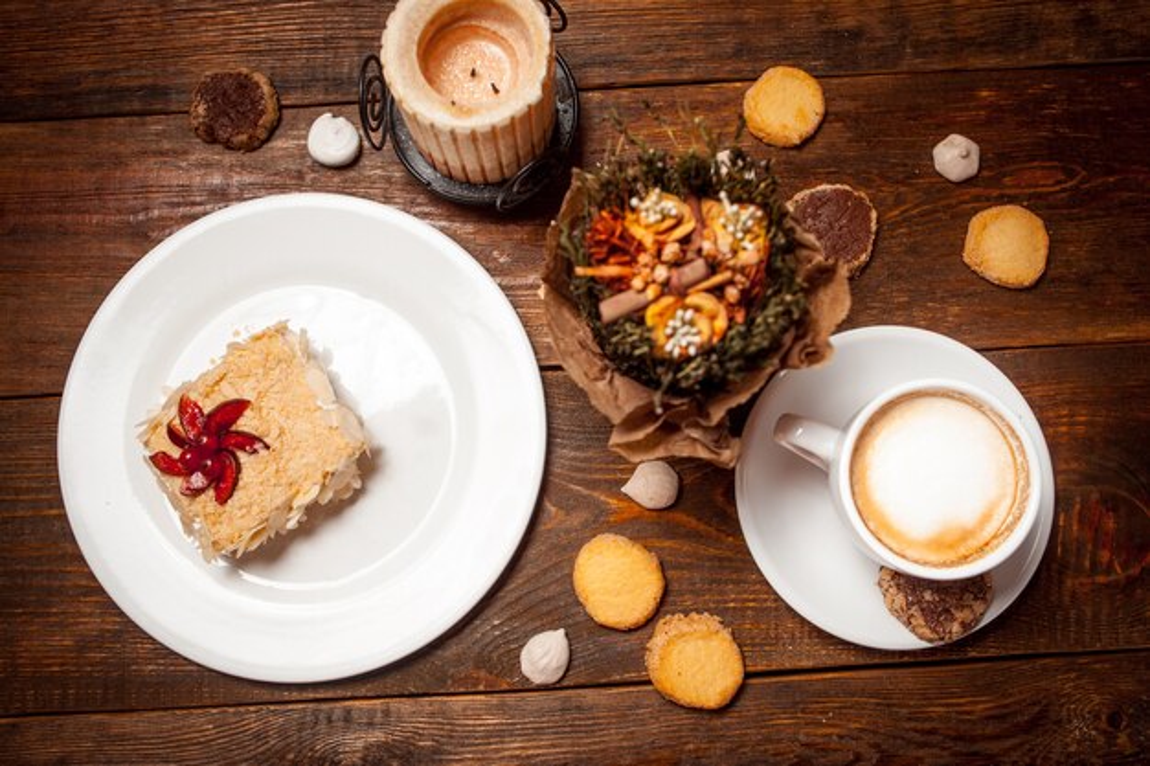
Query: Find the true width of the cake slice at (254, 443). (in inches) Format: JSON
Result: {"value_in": 3.5}
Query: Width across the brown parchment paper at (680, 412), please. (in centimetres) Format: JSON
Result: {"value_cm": 13.5}
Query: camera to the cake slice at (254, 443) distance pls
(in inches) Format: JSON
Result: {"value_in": 29.3}
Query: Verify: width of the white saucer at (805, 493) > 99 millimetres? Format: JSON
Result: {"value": true}
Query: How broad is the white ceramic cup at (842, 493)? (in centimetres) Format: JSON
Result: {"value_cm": 8.7}
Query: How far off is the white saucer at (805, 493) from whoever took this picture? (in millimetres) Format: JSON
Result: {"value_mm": 749}
